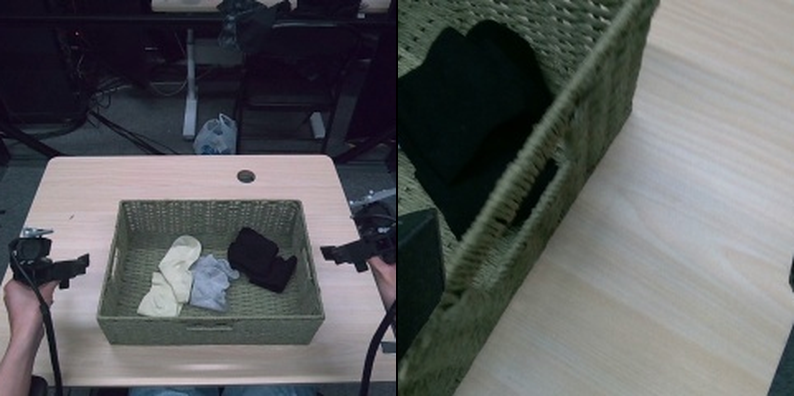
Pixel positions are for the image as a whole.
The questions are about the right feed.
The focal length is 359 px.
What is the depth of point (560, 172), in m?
0.19
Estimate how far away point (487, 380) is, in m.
0.23
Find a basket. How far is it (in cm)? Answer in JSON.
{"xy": [583, 106], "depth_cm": 16.6}
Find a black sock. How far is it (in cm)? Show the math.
Pixel: (459, 116)
Edge pixels: (414, 166), (535, 61)
Size in the image = √((535 − 414)² + (166 − 61)²) = 160 px
True size ≈ 11.4 cm
Depth = focal length × true size / size in the image = 359 × 11.4 / 160 = 25.6 cm
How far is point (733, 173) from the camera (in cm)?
26.0
